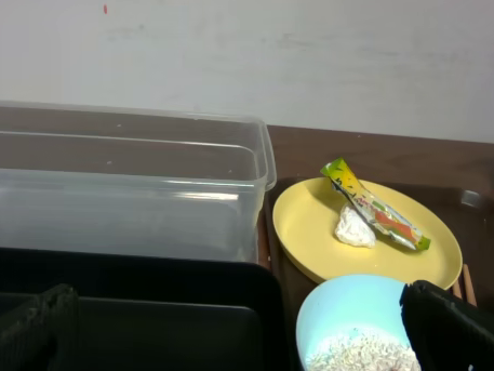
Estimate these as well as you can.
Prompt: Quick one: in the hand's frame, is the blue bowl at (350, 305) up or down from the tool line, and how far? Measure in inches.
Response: down by 5.2 inches

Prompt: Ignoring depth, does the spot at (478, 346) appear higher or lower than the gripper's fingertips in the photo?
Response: lower

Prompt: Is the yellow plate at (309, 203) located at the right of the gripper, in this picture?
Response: yes

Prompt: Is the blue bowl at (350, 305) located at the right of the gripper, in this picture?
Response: yes

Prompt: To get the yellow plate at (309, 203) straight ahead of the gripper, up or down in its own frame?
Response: down

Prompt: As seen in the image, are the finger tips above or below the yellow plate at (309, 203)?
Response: below

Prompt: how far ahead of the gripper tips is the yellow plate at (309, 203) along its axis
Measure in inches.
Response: 11.1 inches

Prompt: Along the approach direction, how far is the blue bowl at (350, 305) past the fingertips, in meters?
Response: 0.126 meters

